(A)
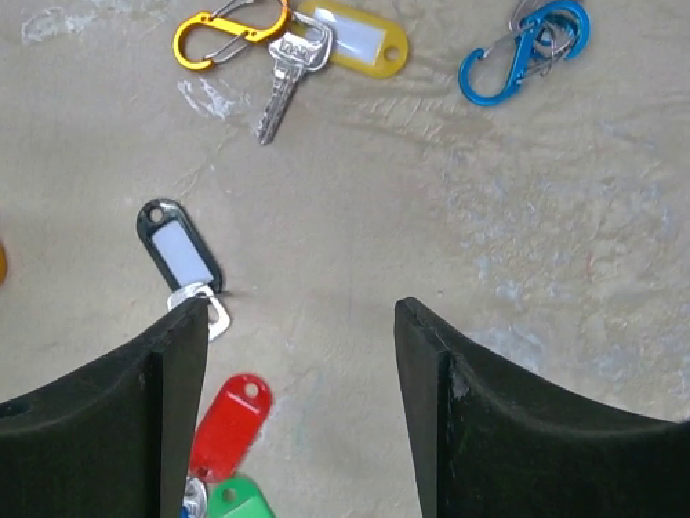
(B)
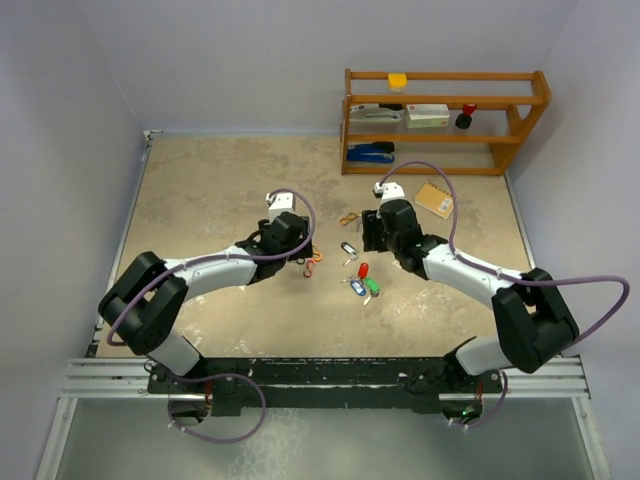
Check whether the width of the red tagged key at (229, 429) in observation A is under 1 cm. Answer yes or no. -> No.
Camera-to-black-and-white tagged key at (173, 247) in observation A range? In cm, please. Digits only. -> 22.4
